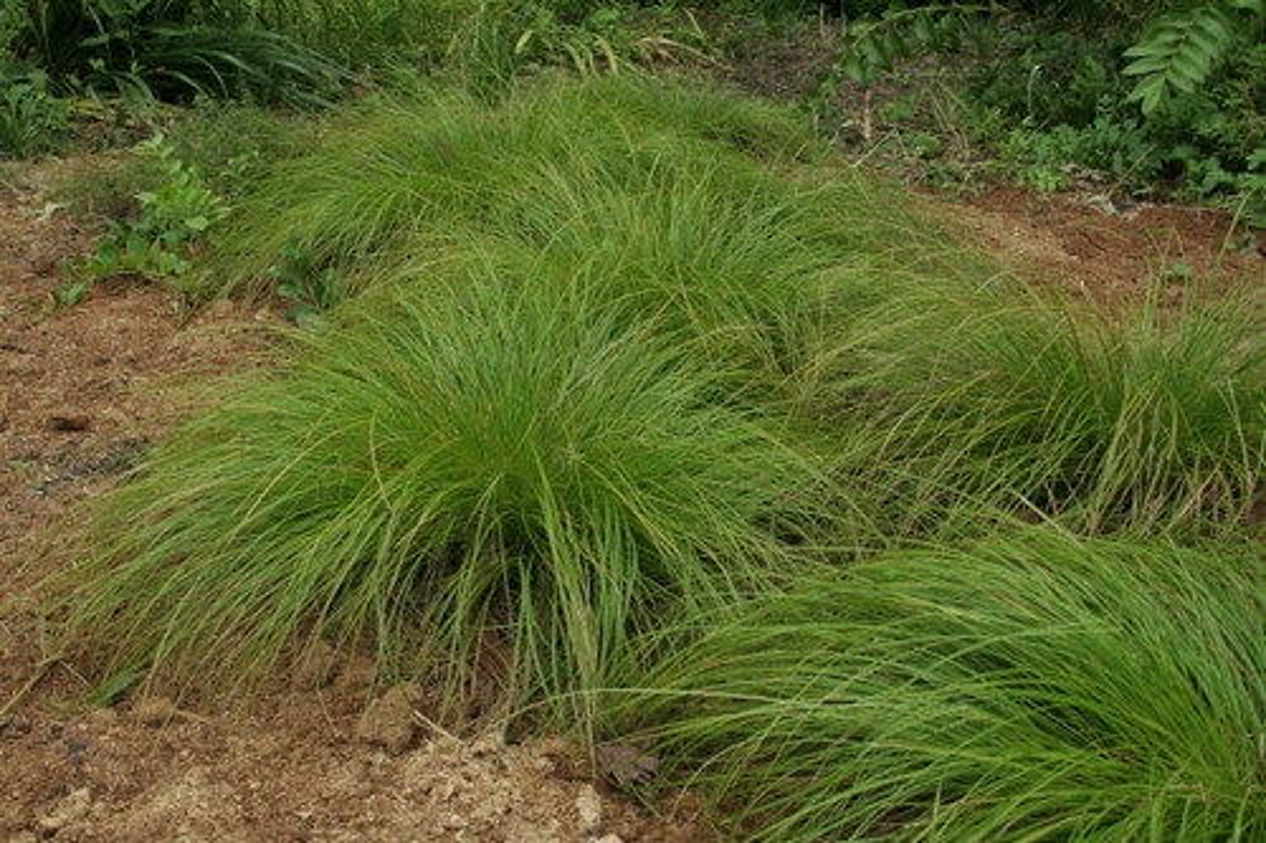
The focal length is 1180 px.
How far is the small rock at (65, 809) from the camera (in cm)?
201.7
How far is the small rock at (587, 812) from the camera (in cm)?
213.3
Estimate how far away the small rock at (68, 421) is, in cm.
324.4
